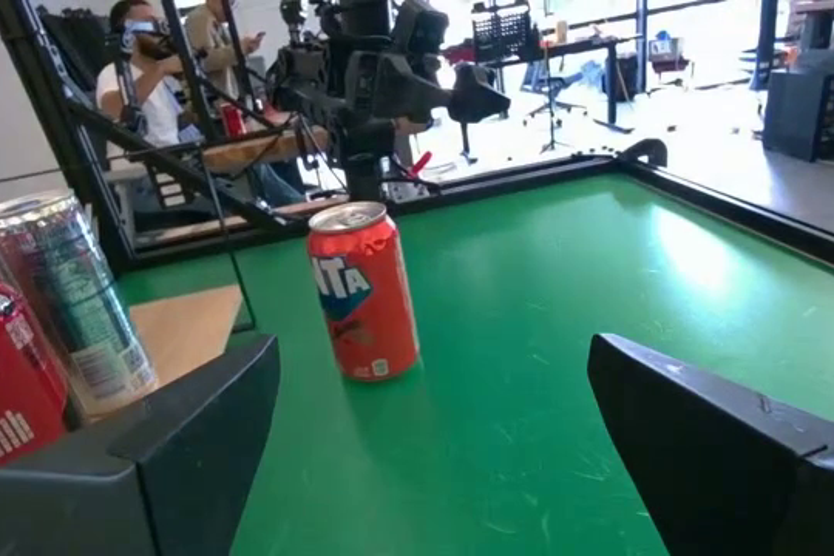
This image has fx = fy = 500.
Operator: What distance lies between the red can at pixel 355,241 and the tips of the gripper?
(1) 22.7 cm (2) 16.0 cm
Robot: 1
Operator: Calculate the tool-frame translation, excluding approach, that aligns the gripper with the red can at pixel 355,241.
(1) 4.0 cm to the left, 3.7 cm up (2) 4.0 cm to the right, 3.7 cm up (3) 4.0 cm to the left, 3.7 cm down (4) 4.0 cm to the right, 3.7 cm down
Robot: 3
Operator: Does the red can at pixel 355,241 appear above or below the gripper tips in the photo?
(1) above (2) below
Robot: 1
